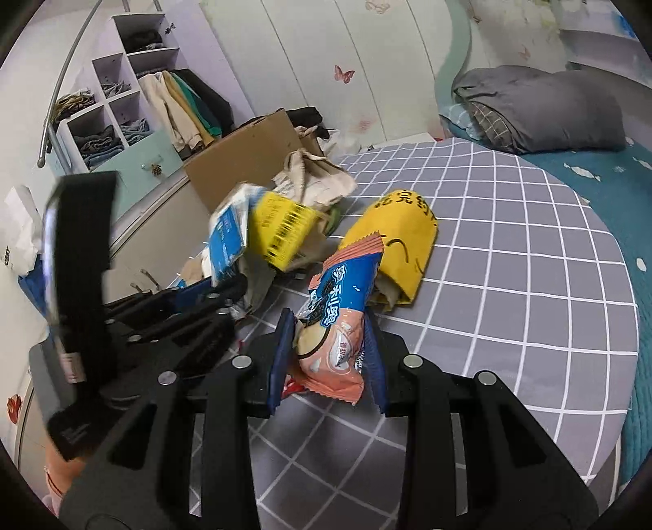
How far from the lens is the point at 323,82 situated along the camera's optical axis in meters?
1.240

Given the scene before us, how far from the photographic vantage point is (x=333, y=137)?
130.1cm

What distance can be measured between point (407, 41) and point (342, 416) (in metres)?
1.599

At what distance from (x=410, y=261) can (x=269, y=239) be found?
10.2cm

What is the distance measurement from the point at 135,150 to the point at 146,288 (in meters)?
0.608

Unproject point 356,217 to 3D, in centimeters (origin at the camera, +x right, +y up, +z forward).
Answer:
(3.2, 3.8, 27.9)

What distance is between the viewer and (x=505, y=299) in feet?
0.436

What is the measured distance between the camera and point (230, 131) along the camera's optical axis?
1249 millimetres

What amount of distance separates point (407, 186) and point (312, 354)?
24.8cm

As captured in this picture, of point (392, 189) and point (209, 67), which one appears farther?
point (209, 67)

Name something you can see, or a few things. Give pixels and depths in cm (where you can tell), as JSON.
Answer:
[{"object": "cloth bag", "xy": [314, 175], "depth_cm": 28.6}, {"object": "yellow wrapper", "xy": [399, 241], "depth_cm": 16.1}, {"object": "grey pillow", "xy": [542, 110]}]

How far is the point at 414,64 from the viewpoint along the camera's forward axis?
42.29 inches

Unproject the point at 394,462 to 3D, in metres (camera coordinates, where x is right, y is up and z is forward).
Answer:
(0.034, -0.106, 0.090)

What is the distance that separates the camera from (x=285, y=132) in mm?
1003

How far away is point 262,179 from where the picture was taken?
3.120 ft

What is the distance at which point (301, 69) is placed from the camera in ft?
3.916

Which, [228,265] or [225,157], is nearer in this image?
[228,265]

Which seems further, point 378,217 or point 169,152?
point 169,152
